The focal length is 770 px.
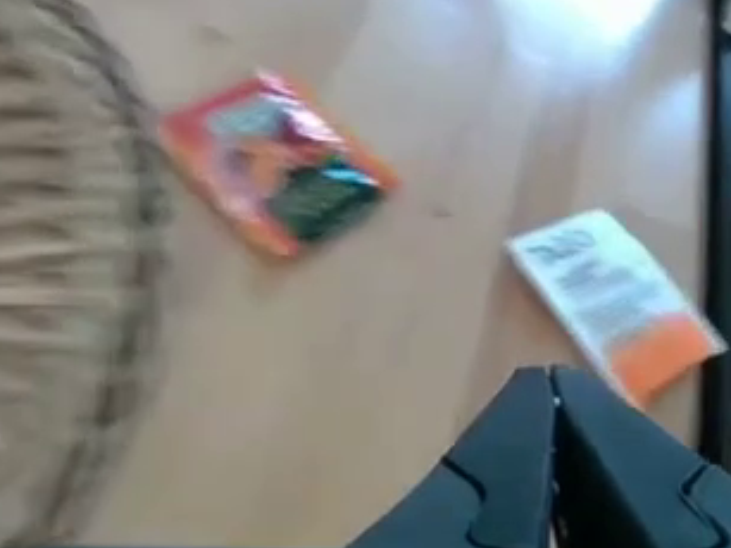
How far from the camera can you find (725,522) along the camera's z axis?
0.060 meters

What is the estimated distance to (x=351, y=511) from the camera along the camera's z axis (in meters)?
0.243

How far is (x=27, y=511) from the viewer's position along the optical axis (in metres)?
0.218

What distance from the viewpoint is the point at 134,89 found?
0.999 ft

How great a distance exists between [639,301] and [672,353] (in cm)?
2.6

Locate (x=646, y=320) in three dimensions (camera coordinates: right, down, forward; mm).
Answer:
(118, 20, 311)

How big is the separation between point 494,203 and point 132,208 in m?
0.147

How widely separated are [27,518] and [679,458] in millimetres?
193

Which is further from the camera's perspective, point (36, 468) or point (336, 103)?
point (336, 103)

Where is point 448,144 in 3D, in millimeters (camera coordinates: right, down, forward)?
(38, -58, 344)

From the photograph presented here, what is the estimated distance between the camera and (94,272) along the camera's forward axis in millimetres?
259

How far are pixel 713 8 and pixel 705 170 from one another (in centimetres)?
16.0

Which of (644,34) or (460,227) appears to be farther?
(644,34)

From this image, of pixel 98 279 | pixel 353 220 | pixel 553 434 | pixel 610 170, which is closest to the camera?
pixel 553 434

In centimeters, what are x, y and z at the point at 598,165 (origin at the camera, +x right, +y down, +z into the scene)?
(11.4, -5.3, 36.7)

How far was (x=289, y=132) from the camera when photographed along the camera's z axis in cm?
32.1

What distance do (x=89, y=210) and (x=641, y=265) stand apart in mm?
222

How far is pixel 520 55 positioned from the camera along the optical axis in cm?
39.6

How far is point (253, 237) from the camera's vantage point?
0.288 meters

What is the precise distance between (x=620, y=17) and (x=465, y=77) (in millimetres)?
139

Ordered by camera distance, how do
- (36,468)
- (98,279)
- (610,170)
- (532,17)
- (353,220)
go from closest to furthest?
(36,468), (98,279), (353,220), (610,170), (532,17)

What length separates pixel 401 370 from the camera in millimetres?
276
